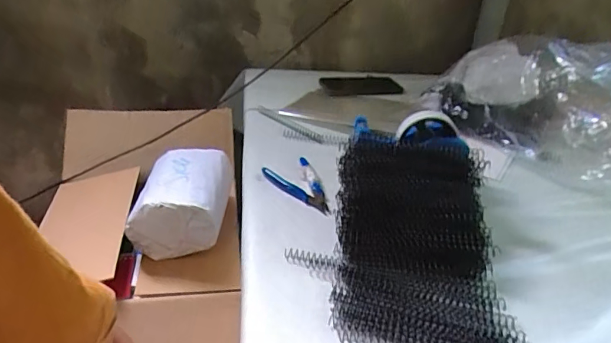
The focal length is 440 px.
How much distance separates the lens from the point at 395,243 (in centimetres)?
46.7

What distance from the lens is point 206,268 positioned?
77.8 centimetres

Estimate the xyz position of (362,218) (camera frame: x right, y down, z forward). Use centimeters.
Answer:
(6.1, 5.1, 47.8)

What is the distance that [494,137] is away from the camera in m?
0.739

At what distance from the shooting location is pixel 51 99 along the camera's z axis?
3.465 ft

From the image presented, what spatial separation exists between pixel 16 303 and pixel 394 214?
35.2cm

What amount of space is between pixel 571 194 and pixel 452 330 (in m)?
0.362

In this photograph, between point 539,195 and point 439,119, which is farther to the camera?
point 539,195

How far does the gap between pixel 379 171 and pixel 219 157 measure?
1.096ft

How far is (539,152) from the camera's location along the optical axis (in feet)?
2.365

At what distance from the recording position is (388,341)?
39.2 cm

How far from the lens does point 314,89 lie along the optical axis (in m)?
0.944

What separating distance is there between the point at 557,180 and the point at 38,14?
1.105m

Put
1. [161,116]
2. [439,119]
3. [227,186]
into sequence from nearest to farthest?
[439,119] → [227,186] → [161,116]

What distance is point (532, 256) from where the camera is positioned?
512 millimetres

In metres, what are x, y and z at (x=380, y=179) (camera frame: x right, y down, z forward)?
(0.082, 0.009, 0.488)

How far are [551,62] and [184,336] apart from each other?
2.107 ft

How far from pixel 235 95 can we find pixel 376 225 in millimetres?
469

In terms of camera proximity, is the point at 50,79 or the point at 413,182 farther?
the point at 50,79

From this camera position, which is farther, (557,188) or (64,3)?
(64,3)

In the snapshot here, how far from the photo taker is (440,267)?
1.501 ft

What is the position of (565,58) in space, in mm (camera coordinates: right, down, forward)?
(377, -164, 640)

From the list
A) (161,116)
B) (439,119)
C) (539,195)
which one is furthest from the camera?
(161,116)
